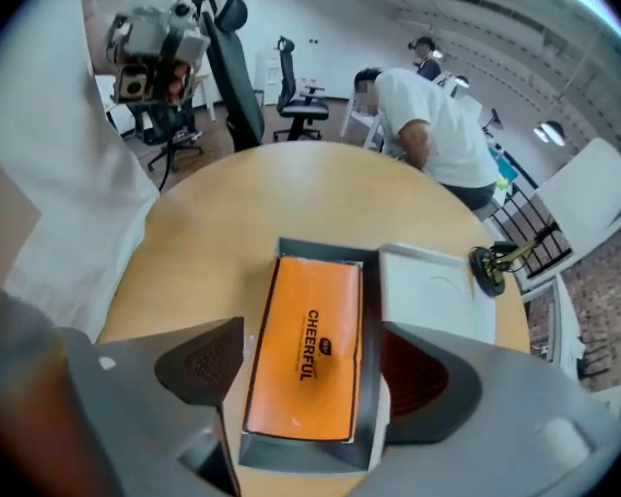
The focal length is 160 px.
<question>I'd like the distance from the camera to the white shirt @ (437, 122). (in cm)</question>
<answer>40.2</answer>
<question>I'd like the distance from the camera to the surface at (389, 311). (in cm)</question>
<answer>15.1</answer>
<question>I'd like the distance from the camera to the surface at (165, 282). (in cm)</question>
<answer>22.3</answer>
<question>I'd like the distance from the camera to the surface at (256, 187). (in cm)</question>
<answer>36.3</answer>
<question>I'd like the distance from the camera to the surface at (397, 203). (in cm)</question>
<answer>38.2</answer>
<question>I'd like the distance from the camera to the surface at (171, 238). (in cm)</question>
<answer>26.6</answer>
